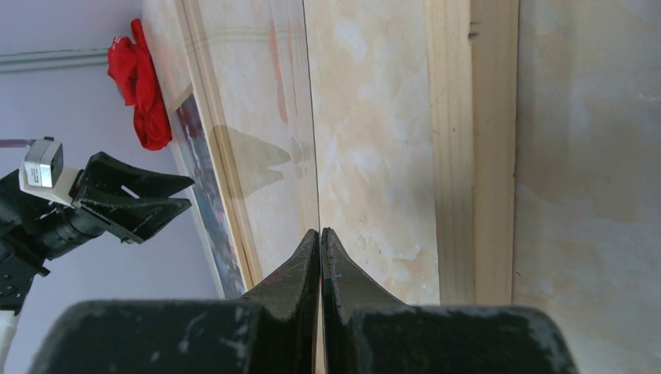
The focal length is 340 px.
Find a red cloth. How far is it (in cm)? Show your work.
Position in the image: (143, 90)
Opposite edges: (121, 37), (154, 149)
Size in pixels = √((154 - 121)² + (149 - 37)²) = 117 px
Physical size ≈ 24.3 cm
Distance from the camera = focal length · physical size / size in pixels = 340 · 24.3 / 117 = 70.6 cm
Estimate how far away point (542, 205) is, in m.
0.100
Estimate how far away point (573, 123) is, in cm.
8.7
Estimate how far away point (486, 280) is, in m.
0.107
